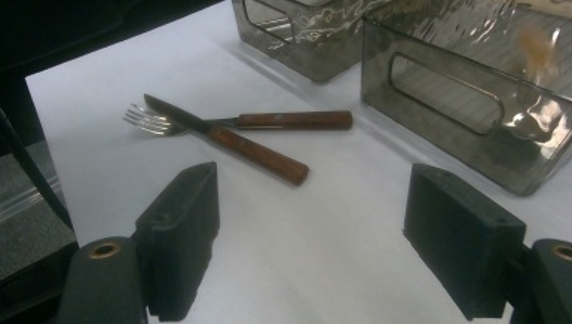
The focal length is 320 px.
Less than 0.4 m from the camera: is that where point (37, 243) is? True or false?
False.
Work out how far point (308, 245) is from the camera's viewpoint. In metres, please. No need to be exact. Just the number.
0.20
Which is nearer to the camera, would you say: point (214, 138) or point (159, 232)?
point (159, 232)
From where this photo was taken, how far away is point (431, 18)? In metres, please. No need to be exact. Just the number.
0.29
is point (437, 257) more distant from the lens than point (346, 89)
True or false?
False.
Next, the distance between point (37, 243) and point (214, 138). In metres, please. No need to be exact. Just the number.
1.06
